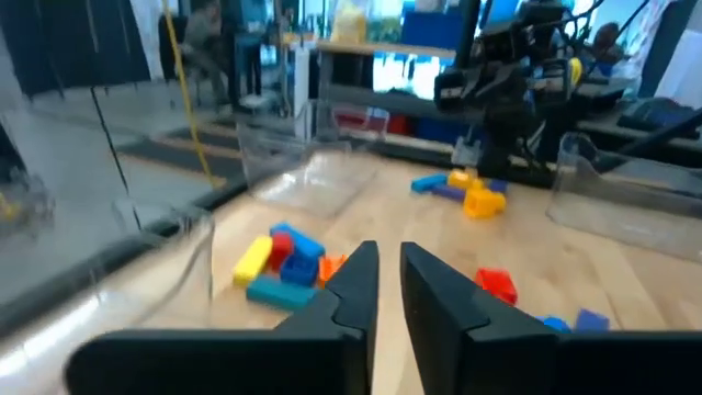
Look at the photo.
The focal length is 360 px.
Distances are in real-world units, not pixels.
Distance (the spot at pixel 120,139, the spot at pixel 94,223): 1441 mm
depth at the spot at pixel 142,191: 2224 mm
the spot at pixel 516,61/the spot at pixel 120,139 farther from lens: the spot at pixel 120,139
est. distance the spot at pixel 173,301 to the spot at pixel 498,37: 506 mm
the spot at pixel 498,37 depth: 483 mm
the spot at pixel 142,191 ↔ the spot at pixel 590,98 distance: 2367 mm
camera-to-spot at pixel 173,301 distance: 323 mm
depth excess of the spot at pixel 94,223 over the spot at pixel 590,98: 835 mm
